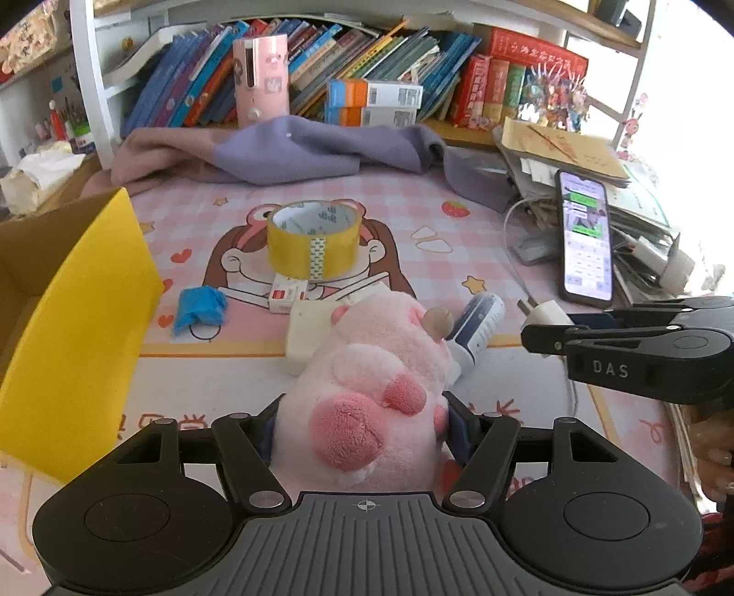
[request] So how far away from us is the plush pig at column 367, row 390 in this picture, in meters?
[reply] Somewhere near 0.105 meters.
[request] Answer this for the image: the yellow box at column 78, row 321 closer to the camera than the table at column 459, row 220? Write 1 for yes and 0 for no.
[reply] 1
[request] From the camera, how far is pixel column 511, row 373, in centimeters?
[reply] About 26.1 centimeters.
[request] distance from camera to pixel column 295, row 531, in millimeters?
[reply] It's about 51 millimeters away.
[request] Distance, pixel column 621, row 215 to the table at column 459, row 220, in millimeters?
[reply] Roughly 218 millimeters in a straight line.
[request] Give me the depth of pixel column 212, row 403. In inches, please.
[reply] I'd estimate 8.9 inches.
